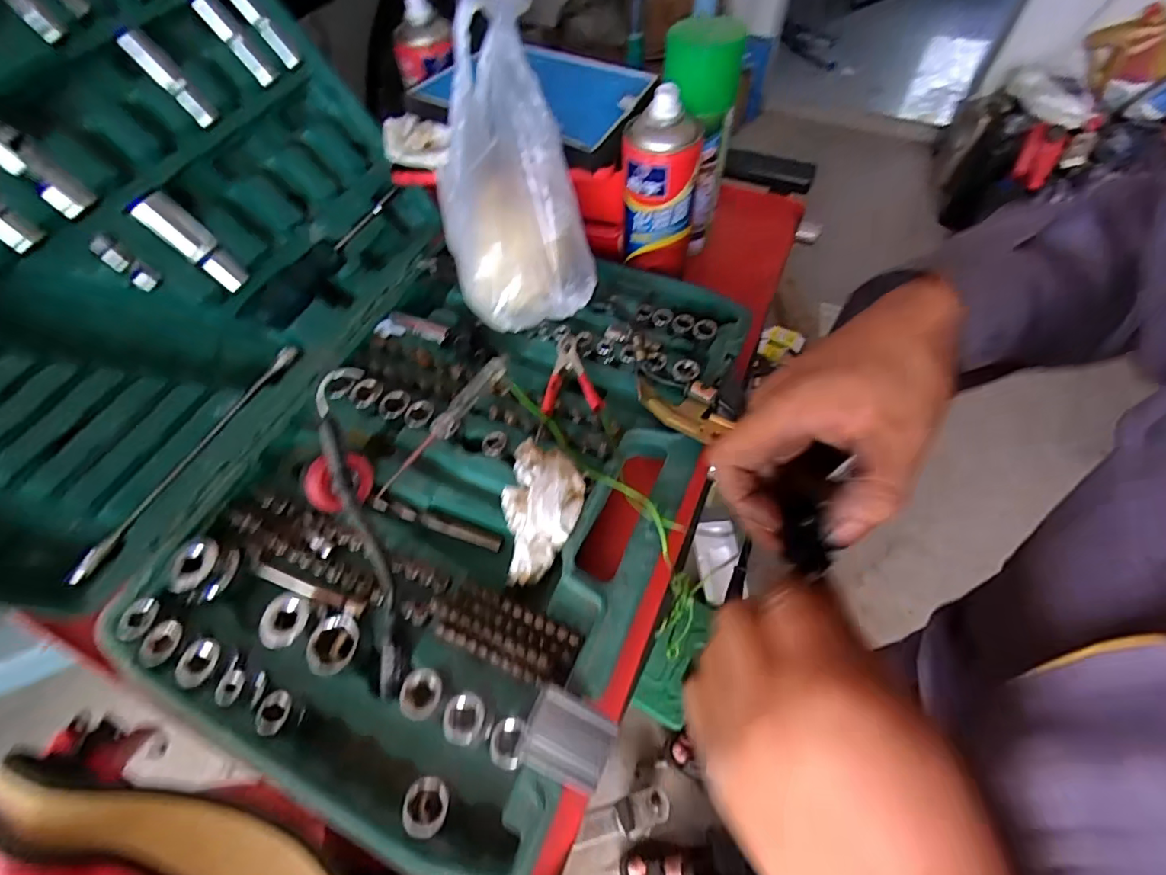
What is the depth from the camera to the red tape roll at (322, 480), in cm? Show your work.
Edges: (302, 483), (374, 483)
Actual span parallel to the image plane: about 5.2 cm
Span in pixels = 374 - 302 = 72 px
Focal length: about 520 px
Distance from the camera = focal length * actual span / span in pixels = 520 * 5.2 / 72 = 37.6 cm
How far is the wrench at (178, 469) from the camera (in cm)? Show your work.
Edges: (295, 347), (69, 585)
Actual span parallel to the image plane: about 25.4 cm
Span in pixels = sqrt((295 - 69)^2 + (585 - 347)^2) = 328 px
Distance from the camera = focal length * actual span / span in pixels = 520 * 25.4 / 328 = 40.3 cm
